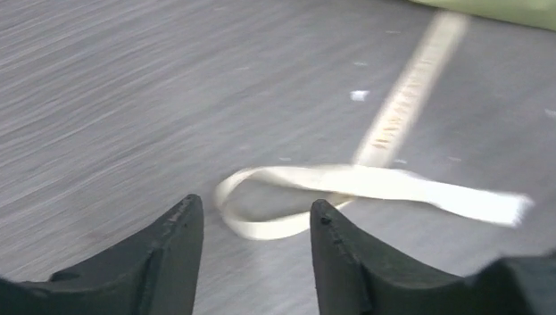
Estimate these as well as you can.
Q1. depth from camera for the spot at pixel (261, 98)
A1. ~301 millimetres.

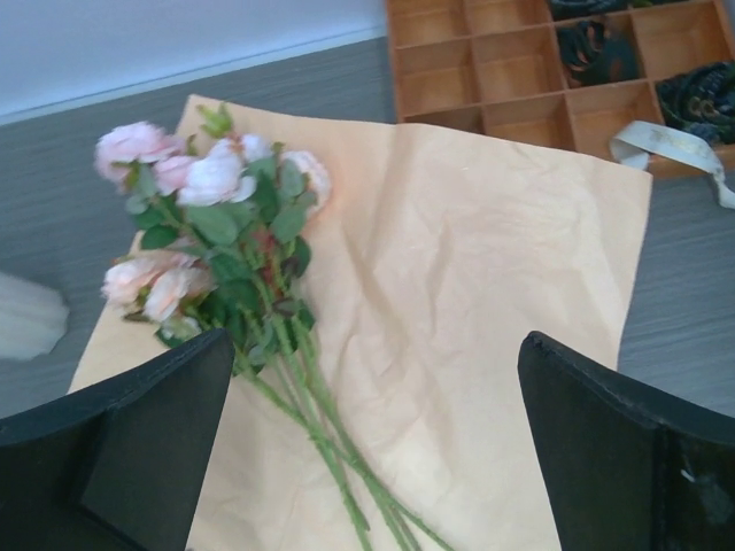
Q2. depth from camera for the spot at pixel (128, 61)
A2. ~608 millimetres.

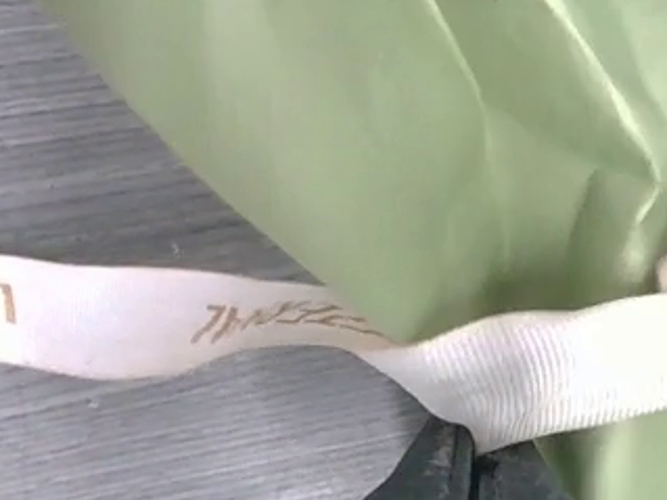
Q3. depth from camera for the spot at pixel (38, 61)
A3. ~223 millimetres.

